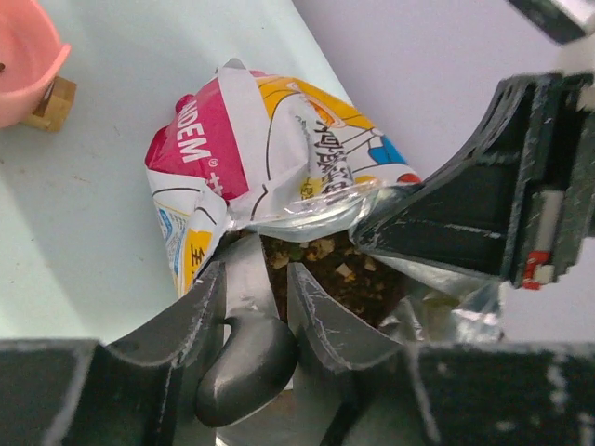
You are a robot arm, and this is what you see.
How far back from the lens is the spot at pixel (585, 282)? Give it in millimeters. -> Estimated at 670 mm.
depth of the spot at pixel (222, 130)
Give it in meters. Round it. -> I'd say 0.31 m.
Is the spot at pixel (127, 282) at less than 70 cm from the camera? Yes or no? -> yes
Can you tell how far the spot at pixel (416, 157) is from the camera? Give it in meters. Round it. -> 0.75 m, roughly.
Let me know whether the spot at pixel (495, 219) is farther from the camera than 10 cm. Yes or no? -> yes
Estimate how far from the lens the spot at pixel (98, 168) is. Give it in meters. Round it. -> 0.33 m or so.
